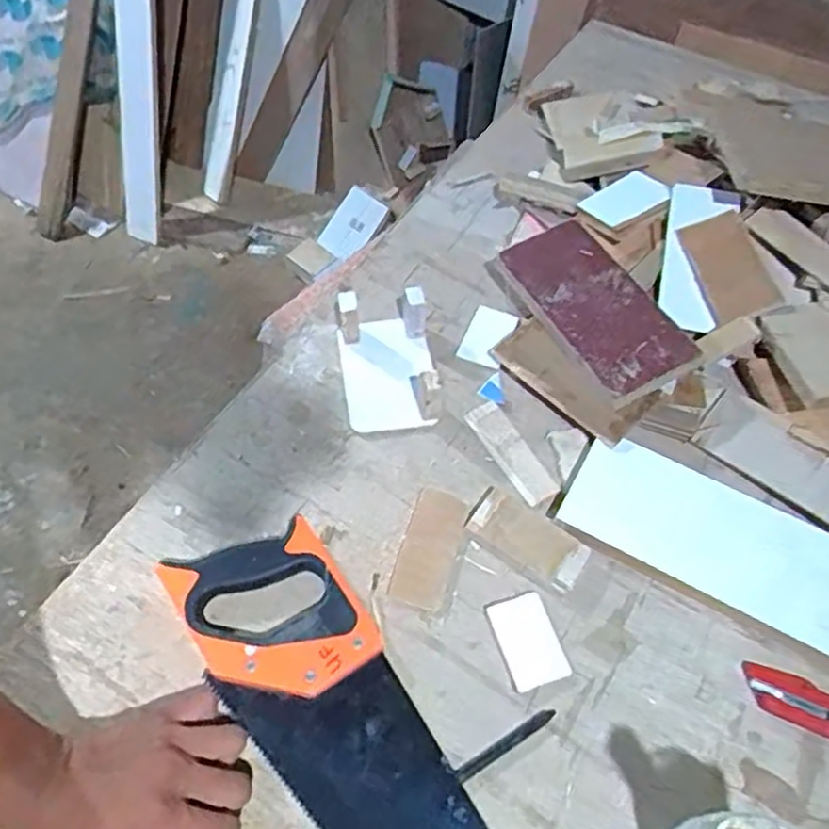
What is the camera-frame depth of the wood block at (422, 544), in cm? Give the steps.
Edge pixels: (449, 494), (411, 607)
True size parallel to the image plane ~ 9.4 cm
Size in pixels = sqrt((449 - 411)**2 + (607 - 494)**2) = 119 px
Focal length ~ 710 px
Distance = focal length * true size / size in pixels = 710 * 9.4 / 119 = 56.1 cm
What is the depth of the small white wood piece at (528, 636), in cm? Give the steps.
Edge pixels: (511, 597), (545, 685)
True size parallel to the image plane ~ 6.9 cm
Size in pixels = sqrt((545 - 511)**2 + (685 - 597)**2) = 94 px
Distance = focal length * true size / size in pixels = 710 * 6.9 / 94 = 52.1 cm
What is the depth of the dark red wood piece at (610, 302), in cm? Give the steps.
Edge pixels: (528, 238), (664, 384)
True size parallel to the image plane ~ 18.2 cm
Size in pixels = sqrt((664 - 528)**2 + (384 - 238)**2) = 200 px
Distance = focal length * true size / size in pixels = 710 * 18.2 / 200 = 64.6 cm
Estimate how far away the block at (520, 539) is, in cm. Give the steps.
Edge pixels: (473, 506), (578, 577)
True size parallel to the image plane ~ 10.0 cm
Size in pixels = sqrt((578 - 473)**2 + (577 - 506)**2) = 127 px
Distance = focal length * true size / size in pixels = 710 * 10.0 / 127 = 55.9 cm
